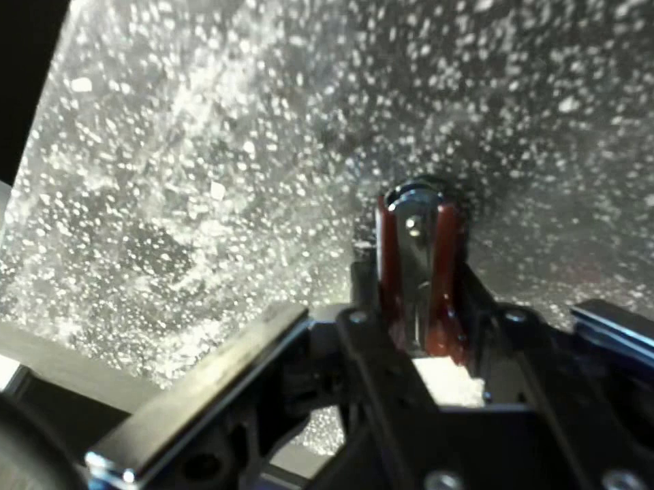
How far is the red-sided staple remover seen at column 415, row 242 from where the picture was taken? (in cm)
15
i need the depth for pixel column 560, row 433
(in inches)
3
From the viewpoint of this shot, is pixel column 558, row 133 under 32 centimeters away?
yep
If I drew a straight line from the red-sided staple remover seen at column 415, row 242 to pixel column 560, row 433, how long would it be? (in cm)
8
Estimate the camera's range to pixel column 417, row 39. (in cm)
13
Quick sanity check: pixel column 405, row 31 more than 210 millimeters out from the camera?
nope
